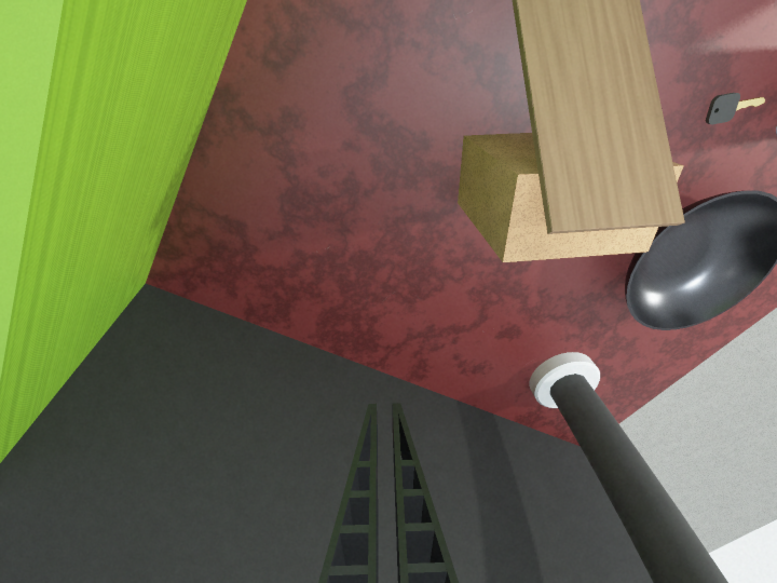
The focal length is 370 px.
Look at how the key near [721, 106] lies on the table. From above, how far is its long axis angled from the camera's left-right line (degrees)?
9
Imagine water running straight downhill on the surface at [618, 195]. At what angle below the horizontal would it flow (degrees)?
41
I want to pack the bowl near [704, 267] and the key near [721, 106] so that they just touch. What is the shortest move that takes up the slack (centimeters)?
6.3
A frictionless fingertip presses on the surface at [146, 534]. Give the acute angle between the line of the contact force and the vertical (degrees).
90
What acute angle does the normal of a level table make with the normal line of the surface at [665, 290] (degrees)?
27
